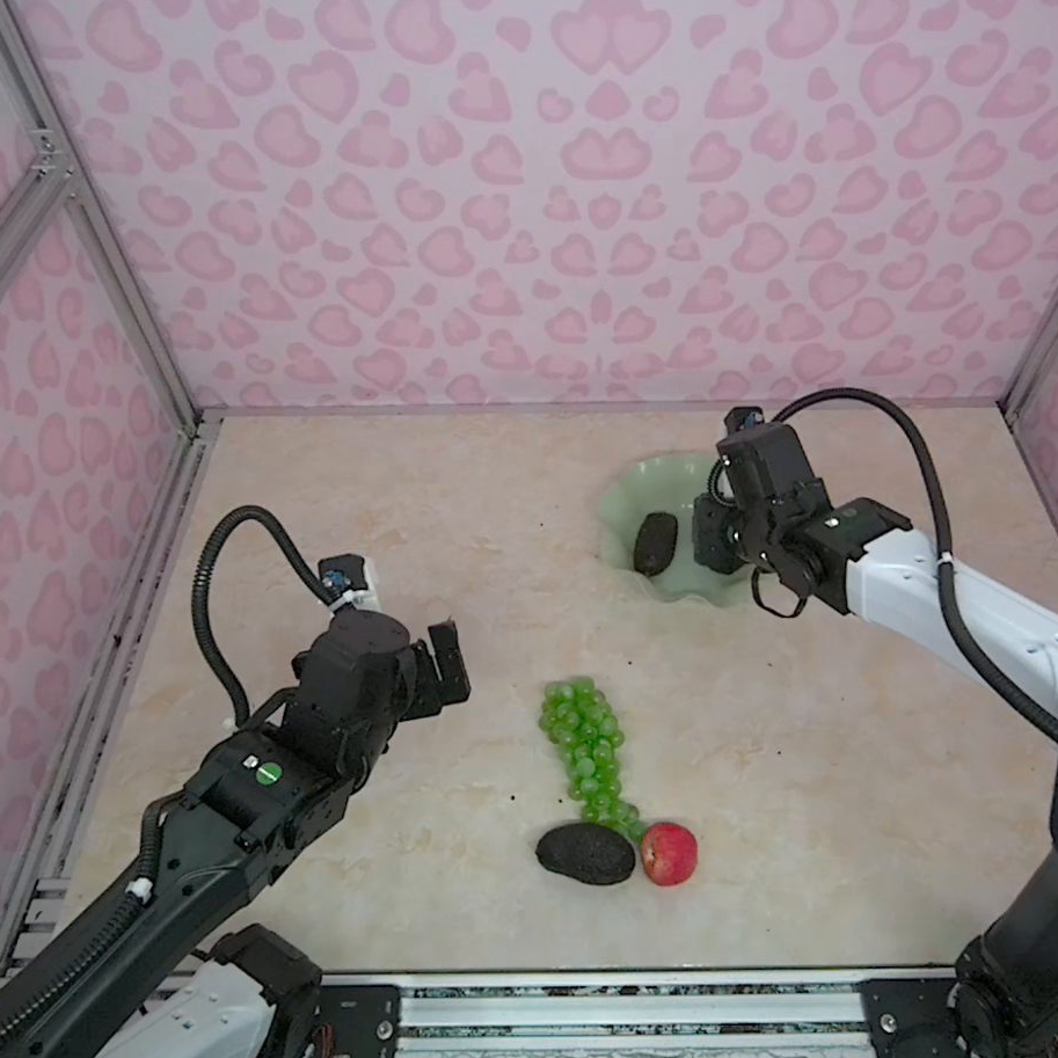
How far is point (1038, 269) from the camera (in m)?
1.095
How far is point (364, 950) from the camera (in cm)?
80.7
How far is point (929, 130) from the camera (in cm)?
95.8
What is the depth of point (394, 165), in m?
0.994
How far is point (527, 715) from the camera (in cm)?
94.0
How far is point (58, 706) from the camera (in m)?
0.980
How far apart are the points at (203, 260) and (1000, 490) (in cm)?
106.9
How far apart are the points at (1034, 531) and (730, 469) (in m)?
0.613
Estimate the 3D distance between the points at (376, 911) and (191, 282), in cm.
77.4
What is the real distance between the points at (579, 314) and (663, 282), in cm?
11.9
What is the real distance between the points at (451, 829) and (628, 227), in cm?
70.9
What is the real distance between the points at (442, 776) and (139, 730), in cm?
34.3
